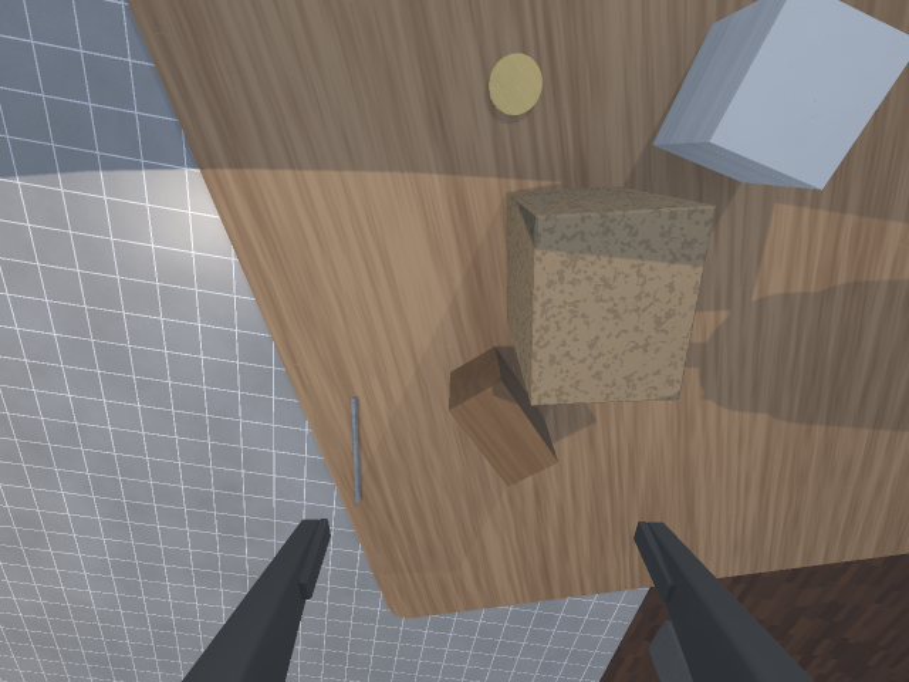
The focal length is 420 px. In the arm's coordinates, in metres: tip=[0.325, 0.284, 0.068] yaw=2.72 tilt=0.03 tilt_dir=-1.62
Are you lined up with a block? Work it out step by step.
Block: at (500, 418)
Going straight down, the gripper lands at: (472, 354)
Gap right in the picture ≈ 0.014 m
Gap up in the picture ≈ -0.016 m
Picture right, in the arm's axes = (cos(yaw), sin(yaw)) = (cos(2.72), sin(2.72)) = (-0.912, 0.409)
Picture up, in the arm's axes = (-sin(yaw), cos(yaw)) = (-0.409, -0.912)
Move = gap right * picture right + gap up * picture up = 0.014 * (-0.912, 0.409) + (-0.016) * (-0.409, -0.912) = (-0.006, 0.020) m
New position = tip + move = (0.325, 0.284) + (-0.006, 0.020) = (0.319, 0.304) m
Distance to move = sqrt((-0.006)^2 + 0.020^2) = 0.021 m
Lined up (within 0.02 m)? 0.021 >= 0.02, so no
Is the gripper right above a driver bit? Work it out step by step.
Driver bit: at (355, 448)
Going straight down, the gripper lands at: (472, 354)
Gap right in the picture ≈ -0.072 m
Gap up in the picture ≈ -0.065 m
Picture right, in the arm's axes = (cos(yaw), sin(yaw)) = (cos(2.72), sin(2.72)) = (-0.912, 0.409)
Picture up, in the arm's axes = (-sin(yaw), cos(yaw)) = (-0.409, -0.912)
Move = gap right * picture right + gap up * picture up = -0.072 * (-0.912, 0.409) + (-0.065) * (-0.409, -0.912) = (0.092, 0.030) m
New position = tip + move = (0.325, 0.284) + (0.092, 0.030) = (0.417, 0.314) m
Distance to move = sqrt(0.092^2 + 0.030^2) = 0.097 m
Lined up (within 0.02 m)? 0.097 >= 0.02, so no
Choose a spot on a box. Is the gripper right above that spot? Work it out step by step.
Box: at (604, 291)
Going straight down, the gripper lands at: (472, 354)
Gap right in the picture ≈ 0.038 m
Gap up in the picture ≈ 0.064 m
Picture right, in the arm's axes = (cos(yaw), sin(yaw)) = (cos(2.72), sin(2.72)) = (-0.912, 0.409)
Picture up, in the arm's axes = (-sin(yaw), cos(yaw)) = (-0.409, -0.912)
Move = gap right * picture right + gap up * picture up = 0.038 * (-0.912, 0.409) + 0.064 * (-0.409, -0.912) = (-0.061, -0.043) m
New position = tip + move = (0.325, 0.284) + (-0.061, -0.043) = (0.264, 0.241) m
Distance to move = sqrt((-0.061)^2 + (-0.043)^2) = 0.075 m
Lined up (within 0.02 m)? 0.075 >= 0.02, so no
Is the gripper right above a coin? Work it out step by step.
Coin: at (514, 84)
Going straight down, the gripper lands at: (472, 354)
Gap right in the picture ≈ 0.015 m
Gap up in the picture ≈ 0.133 m
Picture right, in the arm's axes = (cos(yaw), sin(yaw)) = (cos(2.72), sin(2.72)) = (-0.912, 0.409)
Picture up, in the arm's axes = (-sin(yaw), cos(yaw)) = (-0.409, -0.912)
Move = gap right * picture right + gap up * picture up = 0.015 * (-0.912, 0.409) + 0.133 * (-0.409, -0.912) = (-0.068, -0.115) m
New position = tip + move = (0.325, 0.284) + (-0.068, -0.115) = (0.257, 0.169) m
Distance to move = sqrt((-0.068)^2 + (-0.115)^2) = 0.134 m
Lined up (within 0.02 m)? 0.134 >= 0.02, so no
